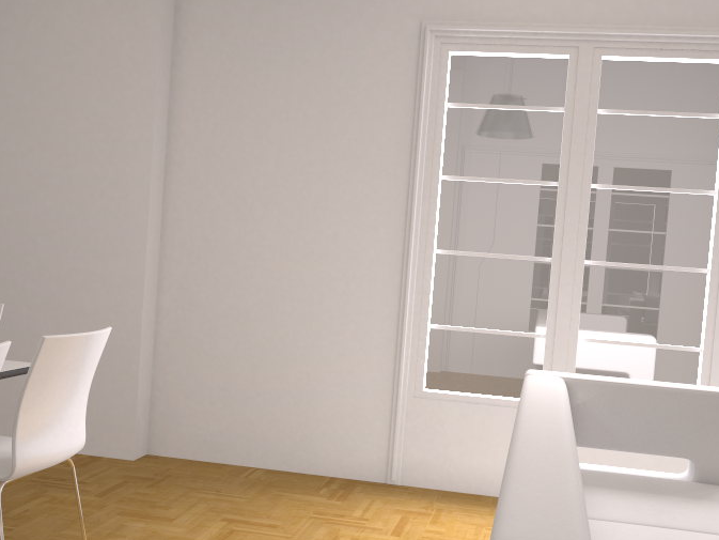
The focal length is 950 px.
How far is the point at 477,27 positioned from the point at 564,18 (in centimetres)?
46

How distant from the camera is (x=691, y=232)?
4.94 meters

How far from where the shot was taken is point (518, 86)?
16.8ft

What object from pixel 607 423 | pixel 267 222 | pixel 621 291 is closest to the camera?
pixel 607 423

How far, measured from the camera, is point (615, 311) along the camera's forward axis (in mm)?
5010

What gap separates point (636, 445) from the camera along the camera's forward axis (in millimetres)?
3517

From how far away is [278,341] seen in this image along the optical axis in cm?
532

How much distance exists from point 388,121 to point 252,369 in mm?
1578

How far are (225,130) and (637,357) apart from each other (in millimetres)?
2575

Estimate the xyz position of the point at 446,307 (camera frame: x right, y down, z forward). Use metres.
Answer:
(0.47, 0.21, 5.19)

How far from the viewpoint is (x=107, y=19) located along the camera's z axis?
5321 millimetres

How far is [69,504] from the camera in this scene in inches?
172

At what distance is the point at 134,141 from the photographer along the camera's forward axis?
5291 mm

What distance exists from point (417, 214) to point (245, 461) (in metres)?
1.71

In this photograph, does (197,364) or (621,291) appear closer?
(621,291)

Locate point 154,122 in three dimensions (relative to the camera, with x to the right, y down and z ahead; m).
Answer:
(-1.14, -0.81, 5.27)

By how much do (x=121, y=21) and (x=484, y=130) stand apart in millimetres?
2099

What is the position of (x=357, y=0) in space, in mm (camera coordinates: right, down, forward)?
(-12, -1469, 5227)

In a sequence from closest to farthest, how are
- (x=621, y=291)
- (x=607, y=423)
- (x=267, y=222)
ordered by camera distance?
(x=607, y=423)
(x=621, y=291)
(x=267, y=222)

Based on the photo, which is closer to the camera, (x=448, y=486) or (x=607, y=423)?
(x=607, y=423)

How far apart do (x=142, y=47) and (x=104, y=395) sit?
1952 mm

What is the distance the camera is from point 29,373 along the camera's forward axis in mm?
2998

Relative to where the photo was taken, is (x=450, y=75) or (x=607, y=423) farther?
(x=450, y=75)
